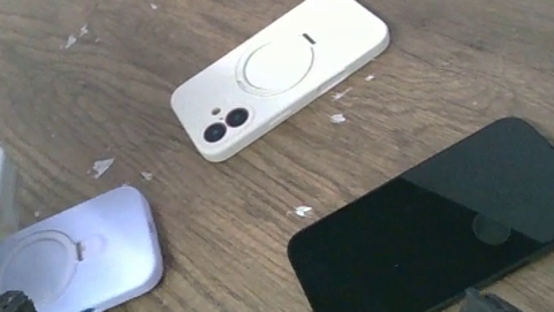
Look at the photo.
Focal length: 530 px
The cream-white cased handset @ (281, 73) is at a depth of three hundred fifty-seven millimetres.
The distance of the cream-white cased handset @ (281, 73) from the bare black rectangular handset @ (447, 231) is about one hundred fifty-one millimetres.
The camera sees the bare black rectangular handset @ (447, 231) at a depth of two hundred sixty-three millimetres.
